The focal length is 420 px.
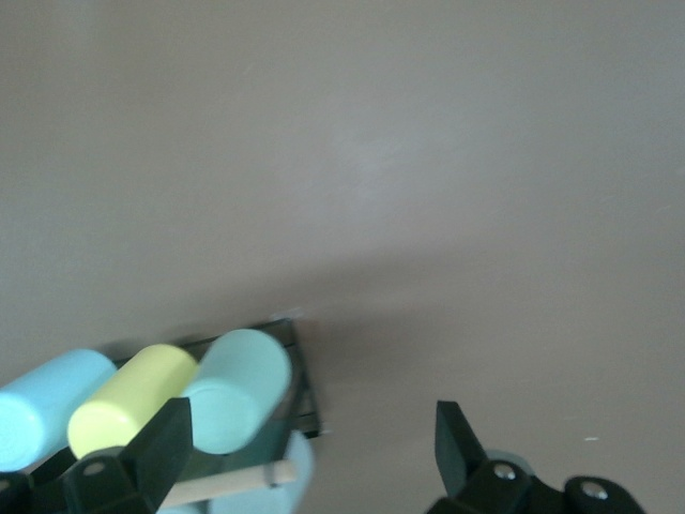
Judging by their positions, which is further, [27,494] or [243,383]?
[243,383]

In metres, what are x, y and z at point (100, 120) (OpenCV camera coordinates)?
(-0.250, -0.141, 0.419)

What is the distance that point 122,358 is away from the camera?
44.4 cm

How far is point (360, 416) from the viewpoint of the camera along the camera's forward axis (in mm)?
446

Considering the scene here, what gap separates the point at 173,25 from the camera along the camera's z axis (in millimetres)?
408

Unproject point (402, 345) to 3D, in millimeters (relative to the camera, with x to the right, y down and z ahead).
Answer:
(61, 91, 438)

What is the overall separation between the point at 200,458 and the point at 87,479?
0.221 meters

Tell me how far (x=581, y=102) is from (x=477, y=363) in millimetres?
285

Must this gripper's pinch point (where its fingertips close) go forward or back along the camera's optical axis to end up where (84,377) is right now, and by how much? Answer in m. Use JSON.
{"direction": "forward", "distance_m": 0.170}

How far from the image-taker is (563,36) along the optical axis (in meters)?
0.403

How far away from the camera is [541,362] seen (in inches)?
17.20

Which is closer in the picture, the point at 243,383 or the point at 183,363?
the point at 243,383

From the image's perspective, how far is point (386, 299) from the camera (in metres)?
0.433

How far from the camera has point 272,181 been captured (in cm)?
42.2

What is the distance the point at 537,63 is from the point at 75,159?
47.8 centimetres

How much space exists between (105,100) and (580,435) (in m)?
0.611

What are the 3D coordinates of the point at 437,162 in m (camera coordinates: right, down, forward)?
(0.093, -0.097, 0.418)

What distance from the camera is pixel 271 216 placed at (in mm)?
426

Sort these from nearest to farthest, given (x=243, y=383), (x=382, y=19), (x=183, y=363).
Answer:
(x=243, y=383)
(x=183, y=363)
(x=382, y=19)

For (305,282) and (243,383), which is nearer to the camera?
(243,383)

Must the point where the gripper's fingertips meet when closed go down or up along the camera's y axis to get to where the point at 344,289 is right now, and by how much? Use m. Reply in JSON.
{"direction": "up", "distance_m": 0.028}

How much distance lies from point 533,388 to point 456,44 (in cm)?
36.3

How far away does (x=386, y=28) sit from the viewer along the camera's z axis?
15.95 inches

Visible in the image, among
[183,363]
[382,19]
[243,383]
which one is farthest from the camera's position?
[382,19]

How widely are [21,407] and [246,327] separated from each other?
196mm

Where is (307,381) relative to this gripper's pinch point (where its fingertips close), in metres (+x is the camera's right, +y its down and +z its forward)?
(-0.029, 0.070, 0.272)

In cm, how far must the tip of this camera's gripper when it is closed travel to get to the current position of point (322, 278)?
27.1
